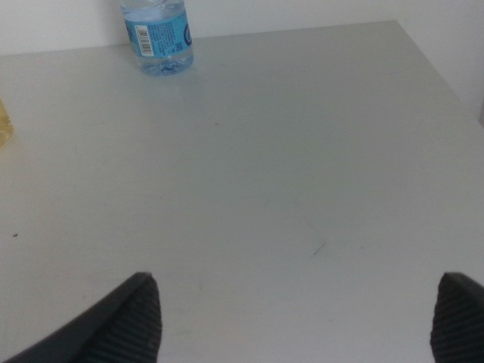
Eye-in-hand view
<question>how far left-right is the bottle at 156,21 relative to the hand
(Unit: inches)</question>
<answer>5.2 in left.</answer>
